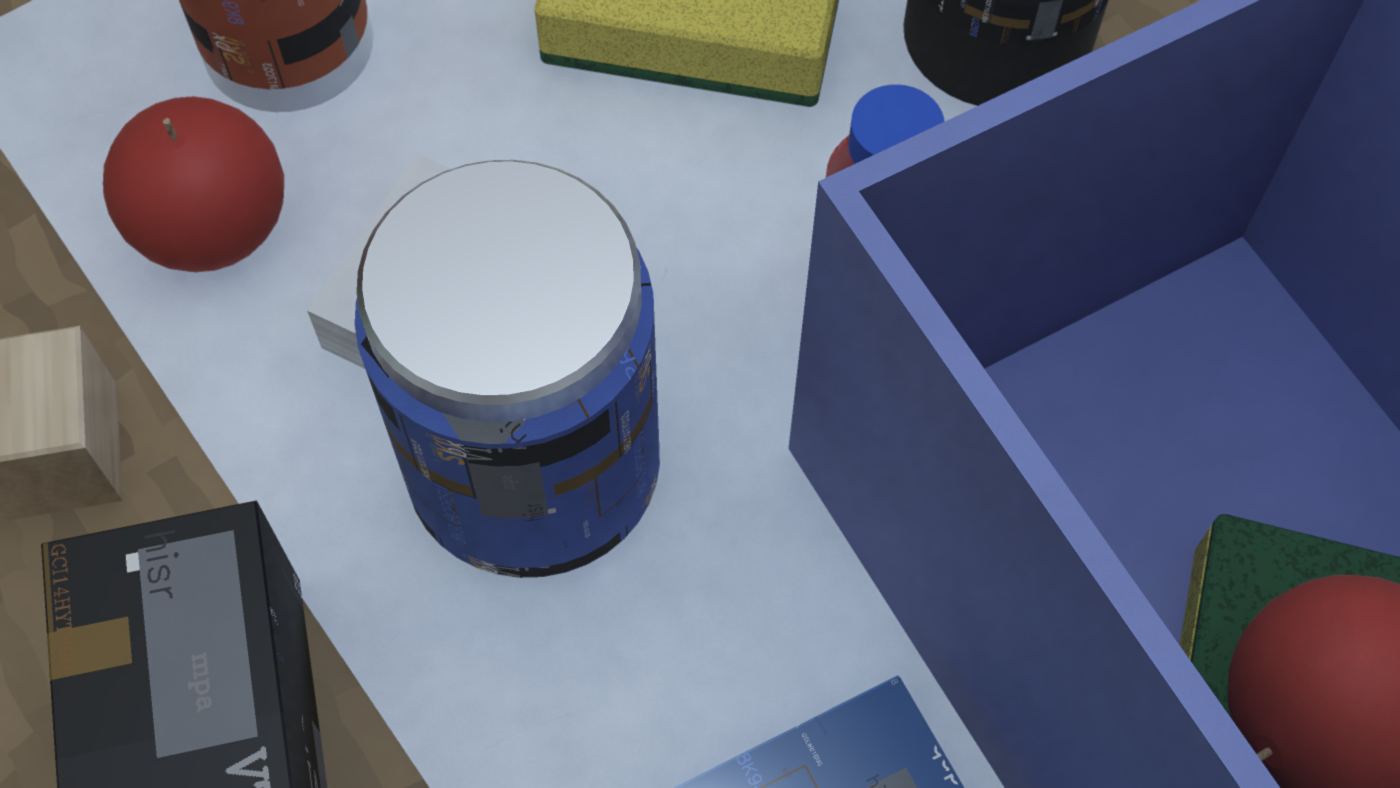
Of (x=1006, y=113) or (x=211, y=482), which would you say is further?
(x=211, y=482)

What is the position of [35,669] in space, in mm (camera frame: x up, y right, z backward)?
(-92, -222, -603)

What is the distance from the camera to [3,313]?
0.67 meters

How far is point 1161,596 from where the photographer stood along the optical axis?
61.2cm

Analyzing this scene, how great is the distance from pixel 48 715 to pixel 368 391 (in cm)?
15.3

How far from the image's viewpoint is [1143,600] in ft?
1.43

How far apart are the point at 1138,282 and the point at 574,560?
0.755 feet

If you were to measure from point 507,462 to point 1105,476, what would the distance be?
0.22 metres

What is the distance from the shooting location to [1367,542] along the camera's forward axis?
0.62 m

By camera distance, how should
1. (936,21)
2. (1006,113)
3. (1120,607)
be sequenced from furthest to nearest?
(936,21) > (1006,113) > (1120,607)

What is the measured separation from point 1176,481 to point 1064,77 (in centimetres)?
18.6

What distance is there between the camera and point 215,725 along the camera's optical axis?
52.3 cm

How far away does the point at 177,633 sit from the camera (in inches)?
21.07

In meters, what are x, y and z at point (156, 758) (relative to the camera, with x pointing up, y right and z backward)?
(-0.104, -0.156, -0.518)

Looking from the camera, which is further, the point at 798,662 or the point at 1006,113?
the point at 798,662

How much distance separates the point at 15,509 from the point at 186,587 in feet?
0.37

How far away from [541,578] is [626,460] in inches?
2.83

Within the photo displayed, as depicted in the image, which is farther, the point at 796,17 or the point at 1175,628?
the point at 796,17

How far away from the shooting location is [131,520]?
62.8 centimetres

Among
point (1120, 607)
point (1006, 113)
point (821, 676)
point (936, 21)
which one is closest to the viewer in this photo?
point (1120, 607)

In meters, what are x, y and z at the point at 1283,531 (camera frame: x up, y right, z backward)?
(-0.045, 0.191, -0.591)

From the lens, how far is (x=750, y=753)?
1.877ft

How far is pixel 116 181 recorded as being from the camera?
63.1cm
